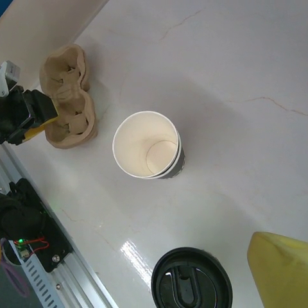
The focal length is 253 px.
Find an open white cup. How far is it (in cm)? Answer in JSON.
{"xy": [147, 144], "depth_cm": 41.5}
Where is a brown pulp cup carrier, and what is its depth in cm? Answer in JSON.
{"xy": [68, 96], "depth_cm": 49.2}
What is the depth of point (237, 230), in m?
0.370
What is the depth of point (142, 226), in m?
0.429
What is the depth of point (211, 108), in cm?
42.4
